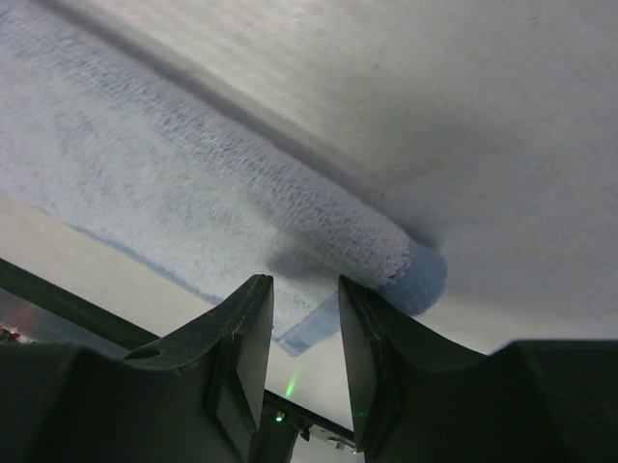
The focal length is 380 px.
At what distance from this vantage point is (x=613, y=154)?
0.254 feet

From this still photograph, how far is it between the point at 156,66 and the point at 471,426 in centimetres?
10.6

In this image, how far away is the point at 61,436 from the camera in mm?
31

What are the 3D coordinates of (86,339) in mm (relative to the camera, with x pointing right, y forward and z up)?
(-309, 527, -152)

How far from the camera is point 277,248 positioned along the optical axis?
0.473ft

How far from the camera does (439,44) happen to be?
73mm

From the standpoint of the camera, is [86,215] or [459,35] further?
[86,215]

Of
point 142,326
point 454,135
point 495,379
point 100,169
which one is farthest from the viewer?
point 142,326

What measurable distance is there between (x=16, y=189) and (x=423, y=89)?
18.9 cm

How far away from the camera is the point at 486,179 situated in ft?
0.31

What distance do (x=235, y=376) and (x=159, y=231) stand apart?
108 mm

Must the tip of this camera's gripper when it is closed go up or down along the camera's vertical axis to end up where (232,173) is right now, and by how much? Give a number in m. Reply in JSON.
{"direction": "up", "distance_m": 0.037}

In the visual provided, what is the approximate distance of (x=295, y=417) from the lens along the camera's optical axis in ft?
1.23

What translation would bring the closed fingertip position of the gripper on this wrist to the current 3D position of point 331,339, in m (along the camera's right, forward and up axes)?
(0.016, 0.059, -0.041)

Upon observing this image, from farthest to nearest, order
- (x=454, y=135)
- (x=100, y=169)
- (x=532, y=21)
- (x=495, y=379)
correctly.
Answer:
(x=100, y=169)
(x=454, y=135)
(x=532, y=21)
(x=495, y=379)

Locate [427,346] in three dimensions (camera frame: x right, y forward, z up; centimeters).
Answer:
(2.4, 7.6, -2.3)

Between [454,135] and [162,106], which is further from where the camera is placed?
[162,106]

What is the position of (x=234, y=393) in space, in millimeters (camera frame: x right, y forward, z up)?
(-15, 79, -34)

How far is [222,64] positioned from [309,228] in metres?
0.06

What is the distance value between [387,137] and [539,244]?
2.06 inches

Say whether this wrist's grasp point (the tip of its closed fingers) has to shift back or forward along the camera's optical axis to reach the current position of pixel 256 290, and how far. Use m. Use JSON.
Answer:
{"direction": "back", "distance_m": 0.029}

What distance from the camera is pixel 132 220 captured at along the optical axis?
17.0 centimetres

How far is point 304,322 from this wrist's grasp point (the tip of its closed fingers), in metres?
0.04

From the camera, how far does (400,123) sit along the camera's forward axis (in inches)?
3.51

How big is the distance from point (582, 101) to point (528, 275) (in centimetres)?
5.9

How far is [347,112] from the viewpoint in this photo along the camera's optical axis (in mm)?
92

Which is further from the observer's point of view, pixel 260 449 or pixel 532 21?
pixel 260 449
